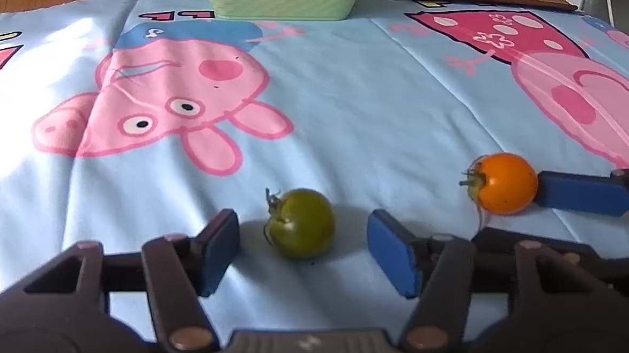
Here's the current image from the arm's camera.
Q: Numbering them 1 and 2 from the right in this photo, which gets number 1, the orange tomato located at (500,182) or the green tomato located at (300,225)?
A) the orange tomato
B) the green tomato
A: A)
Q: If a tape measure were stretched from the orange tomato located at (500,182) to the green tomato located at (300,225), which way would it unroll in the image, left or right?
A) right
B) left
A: B)
